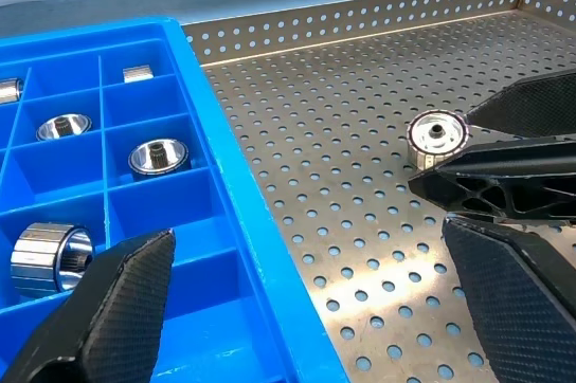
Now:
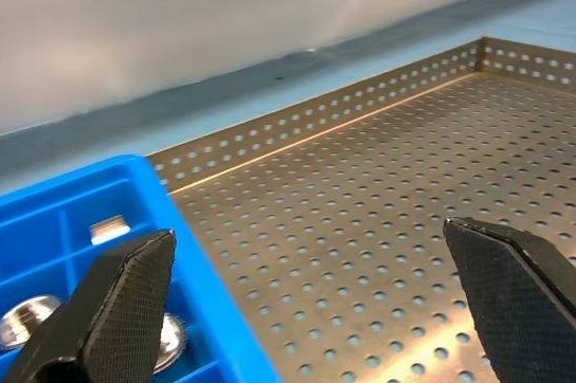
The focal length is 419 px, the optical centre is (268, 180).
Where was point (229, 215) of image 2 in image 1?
[244, 92]
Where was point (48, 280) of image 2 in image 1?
[83, 102]
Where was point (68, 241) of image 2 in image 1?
[103, 77]
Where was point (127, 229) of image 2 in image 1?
[155, 77]
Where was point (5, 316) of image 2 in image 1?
[45, 123]
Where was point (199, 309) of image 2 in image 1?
[199, 121]
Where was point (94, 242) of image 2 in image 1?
[126, 81]
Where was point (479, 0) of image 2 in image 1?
out of view
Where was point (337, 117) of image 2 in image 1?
[364, 27]
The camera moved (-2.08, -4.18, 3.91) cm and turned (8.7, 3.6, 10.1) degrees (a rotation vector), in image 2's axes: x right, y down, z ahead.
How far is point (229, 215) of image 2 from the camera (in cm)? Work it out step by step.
In image 1: (244, 92)
Lens distortion: small
Corrected for the turn = (244, 92) rotated by (-8.7, -3.6, -10.1) degrees = (209, 164)
Disparity in y = 164 − 215 = -51 px
Pixels from centre = 164 − 180 = -16 px
Depth = (focal length × move down − pixels from centre × move ahead) ÷ disparity = (419 × (-4.18) − (-16) × 3.91) ÷ (-51) = (-1751.42 − (-62.56)) ÷ (-51) = -1688.86 ÷ (-51) = 33.1 cm
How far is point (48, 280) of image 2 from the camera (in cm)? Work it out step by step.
In image 1: (83, 102)
Lens distortion: small
Corrected for the turn = (83, 102) rotated by (-8.7, -3.6, -10.1) degrees = (47, 201)
Disparity in y = 201 − 280 = -79 px
Pixels from centre = 201 − 180 = 21 px
Depth = (focal length × move down − pixels from centre × move ahead) ÷ disparity = (419 × (-4.18) − 21 × 3.91) ÷ (-79) = (-1751.42 − 82.11) ÷ (-79) = -1833.53 ÷ (-79) = 23.2 cm
